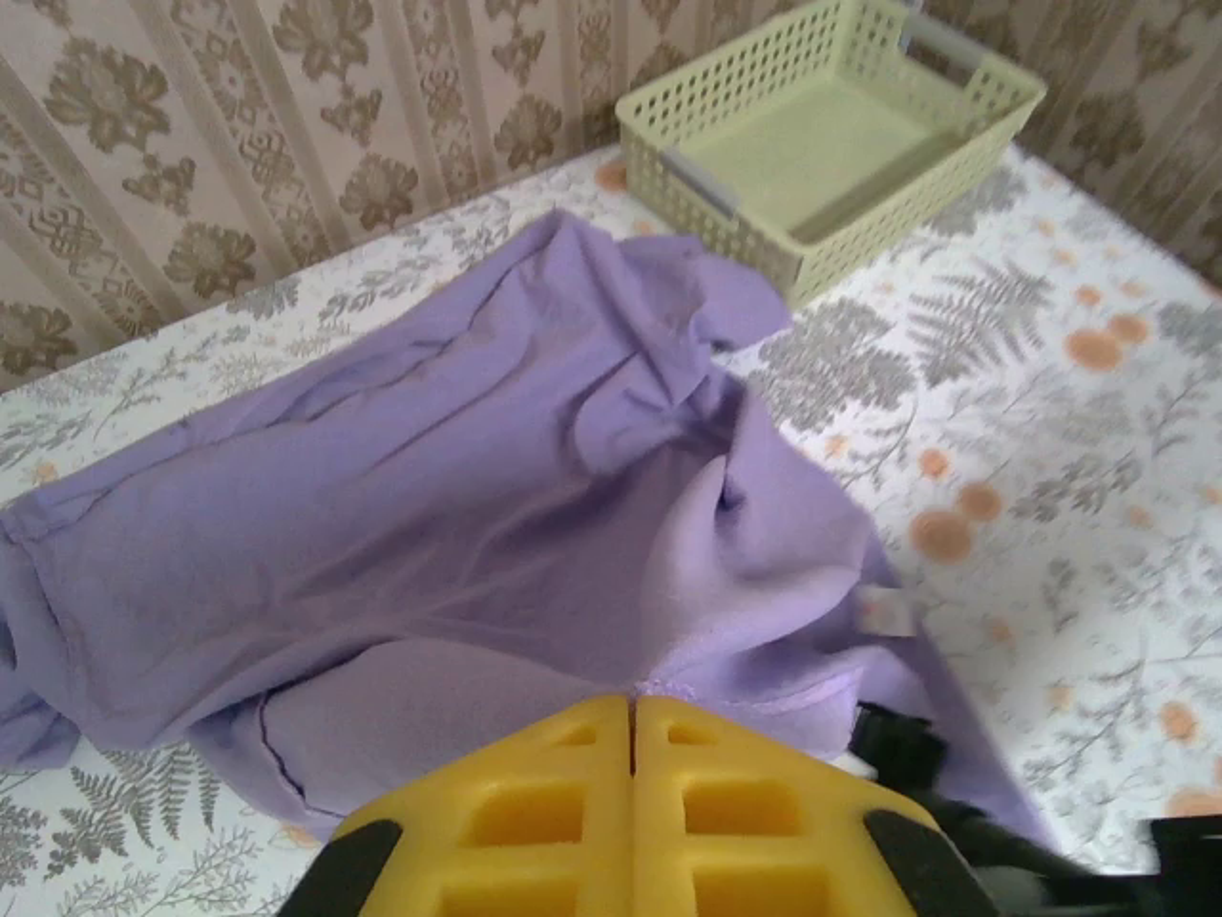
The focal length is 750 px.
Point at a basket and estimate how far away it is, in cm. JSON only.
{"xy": [816, 134], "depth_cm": 67.7}
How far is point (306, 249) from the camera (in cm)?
61.2
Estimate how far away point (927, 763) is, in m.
0.319
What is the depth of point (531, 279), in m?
0.560
